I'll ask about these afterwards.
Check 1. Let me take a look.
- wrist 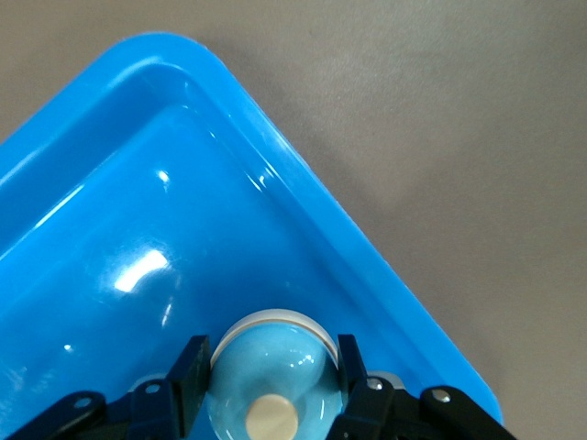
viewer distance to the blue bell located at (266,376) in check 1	135 mm.
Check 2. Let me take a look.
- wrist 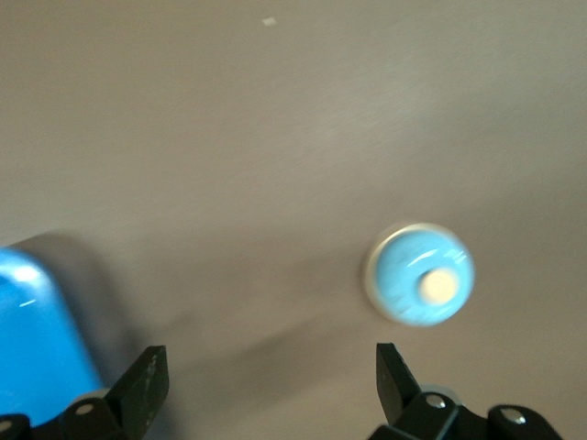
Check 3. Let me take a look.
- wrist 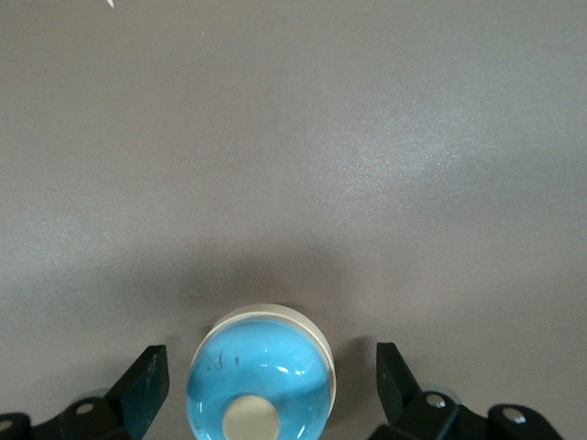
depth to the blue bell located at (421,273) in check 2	204 mm.
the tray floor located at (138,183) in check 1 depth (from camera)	186 mm.
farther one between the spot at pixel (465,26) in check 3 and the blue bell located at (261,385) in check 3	The spot at pixel (465,26) in check 3.
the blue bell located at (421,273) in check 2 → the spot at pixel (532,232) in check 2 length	101 mm.
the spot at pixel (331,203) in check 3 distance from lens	162 mm.
